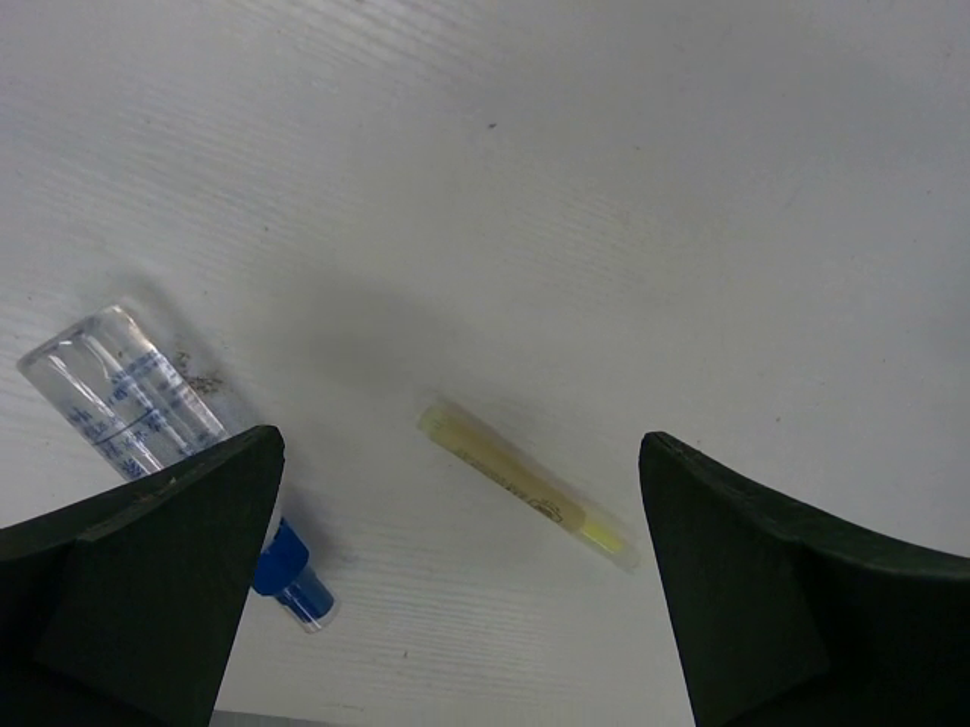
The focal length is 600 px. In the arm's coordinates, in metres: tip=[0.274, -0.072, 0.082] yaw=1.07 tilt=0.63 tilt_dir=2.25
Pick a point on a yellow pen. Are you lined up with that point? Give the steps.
Yellow pen: pixel (449, 427)
Going straight down, the gripper lands at: (411, 364)
Offset right in the image ≈ 0.013 m
Offset up in the image ≈ -0.025 m
Image right, in the arm's axes = (cos(yaw), sin(yaw)) = (cos(1.07), sin(1.07)) = (0.480, 0.877)
Image up, in the arm's axes = (-sin(yaw), cos(yaw)) = (-0.877, 0.480)
Move = offset right * image right + offset up * image up = 0.013 * (0.480, 0.877) + (-0.025) * (-0.877, 0.480) = (0.028, -0.001) m
Target = tip + move = (0.274, -0.072) + (0.028, -0.001) = (0.302, -0.073) m
Length of the move = sqrt(0.028^2 + (-0.001)^2) = 0.028 m
Lined up (within 0.02 m)? 0.028 >= 0.02, so no
